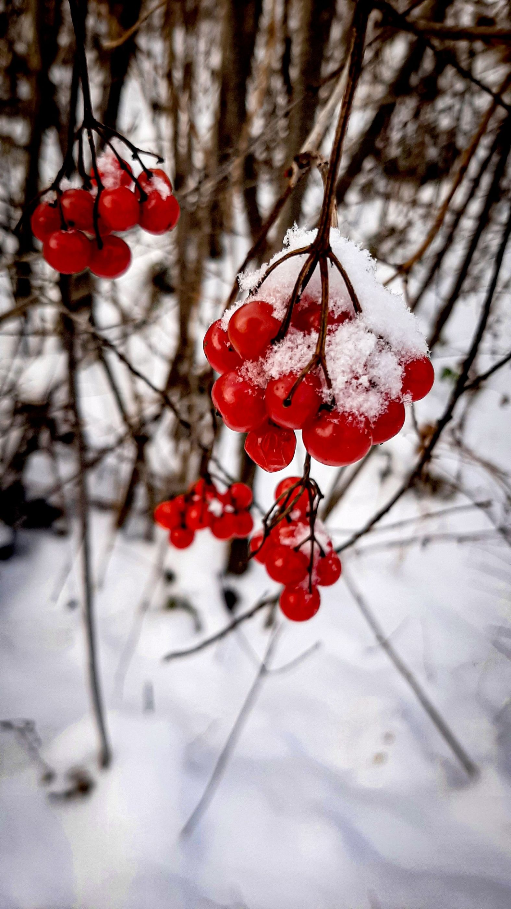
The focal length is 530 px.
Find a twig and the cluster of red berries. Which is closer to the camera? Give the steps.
Twig: at (85, 552), depth ≈ 20.4 cm
Cluster of red berries: at (306, 397), depth ≈ 7.2 cm
Comparison: 7.2 < 20.4
Closer to the camera: cluster of red berries
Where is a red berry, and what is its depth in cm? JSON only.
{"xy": [336, 438], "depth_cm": 7.2}
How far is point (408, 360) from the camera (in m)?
0.076
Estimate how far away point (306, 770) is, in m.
0.248
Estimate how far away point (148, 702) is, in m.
0.275
